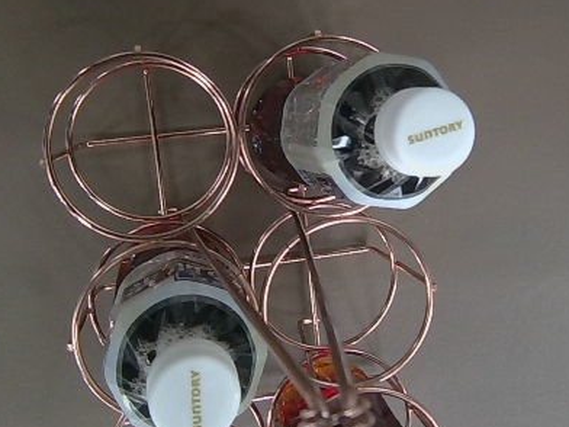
What's the z-distance of the spot at pixel (x=82, y=71) from the camera?
Roughly 40.9 cm.
How much distance separates the camera from the spot at pixel (x=539, y=359)?
Approximately 47.6 cm.
Checking: how far is the spot at pixel (x=96, y=324) from the spot at pixel (x=302, y=23)?
They're about 22.8 cm apart.
Distance from the spot at pixel (x=539, y=359) to the spot at pixel (x=225, y=19)?
Roughly 31.6 cm in a straight line.
